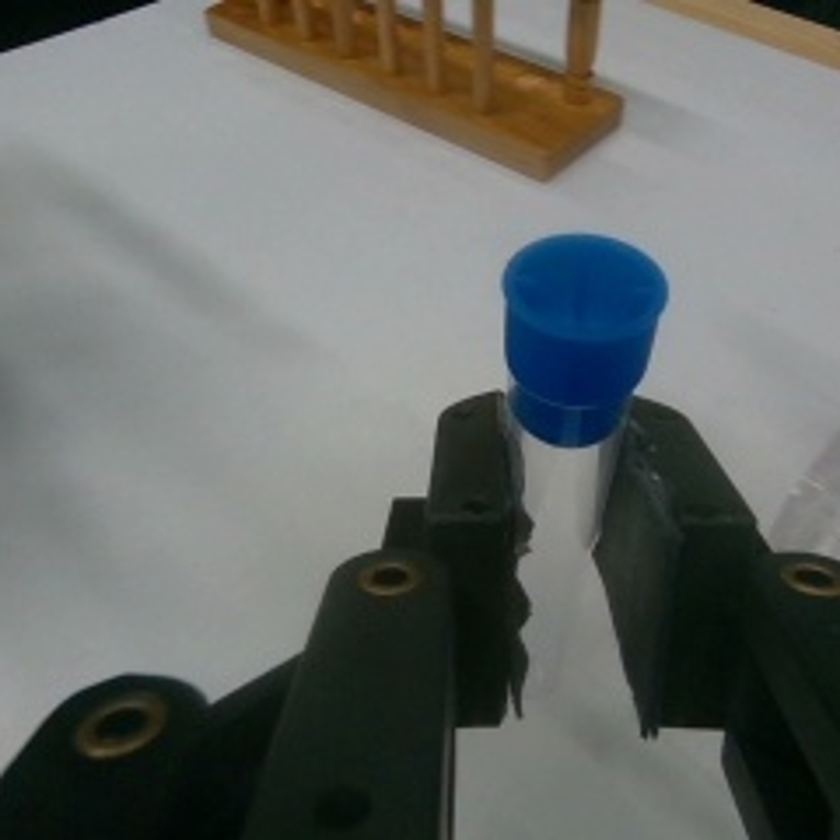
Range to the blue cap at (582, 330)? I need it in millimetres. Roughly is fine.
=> 61 millimetres
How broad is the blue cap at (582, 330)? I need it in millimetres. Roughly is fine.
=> 12 millimetres
